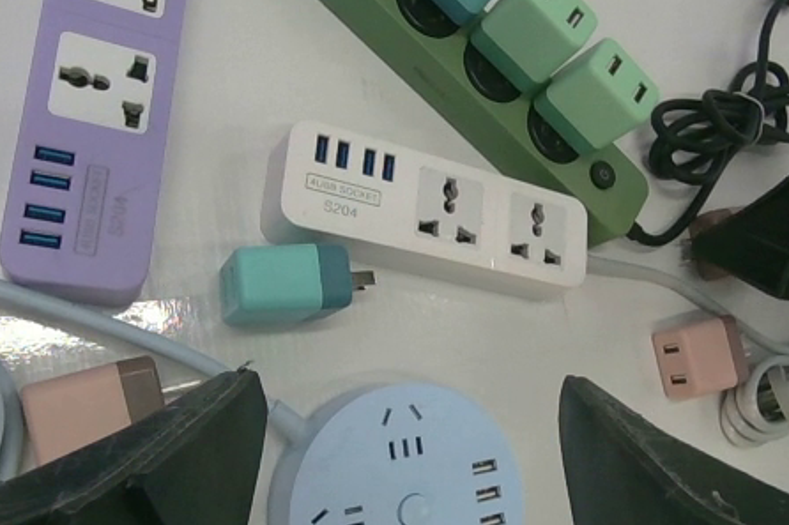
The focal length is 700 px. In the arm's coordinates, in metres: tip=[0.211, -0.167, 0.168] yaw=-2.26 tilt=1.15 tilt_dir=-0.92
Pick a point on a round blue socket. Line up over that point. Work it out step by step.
Round blue socket: pixel (407, 524)
Where the gripper would land: (244, 415)
Gap right in the image ≈ 0.063 m
Gap up in the image ≈ -0.044 m
Image right, in the arm's axes = (cos(yaw), sin(yaw)) = (cos(-2.26), sin(-2.26)) = (-0.636, -0.772)
Image up, in the arm's axes = (-sin(yaw), cos(yaw)) = (0.772, -0.636)
Move = gap right · image right + gap up · image up = 0.063 · (-0.636, -0.772) + (-0.044) · (0.772, -0.636) = (-0.074, -0.021) m
Goal = tip + move = (0.211, -0.167) + (-0.074, -0.021) = (0.137, -0.188) m
Distance to move = √((-0.074)² + (-0.021)²) = 0.077 m
Lined up before moving (within 0.02 m)? 0.077 ≥ 0.02, so no
